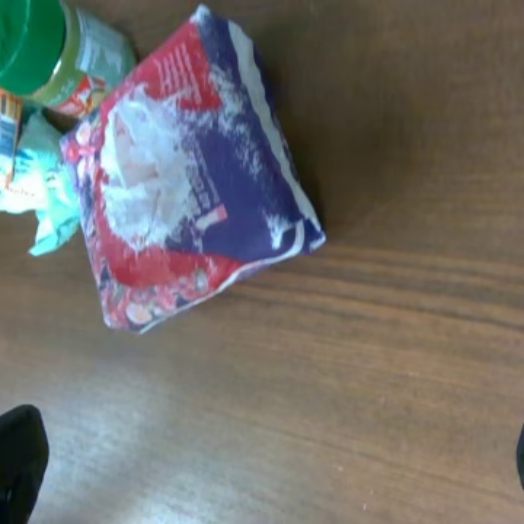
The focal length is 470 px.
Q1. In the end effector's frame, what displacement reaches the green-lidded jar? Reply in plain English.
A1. To get to the green-lidded jar: 13.5 cm to the left, 6.9 cm up and 22.4 cm forward.

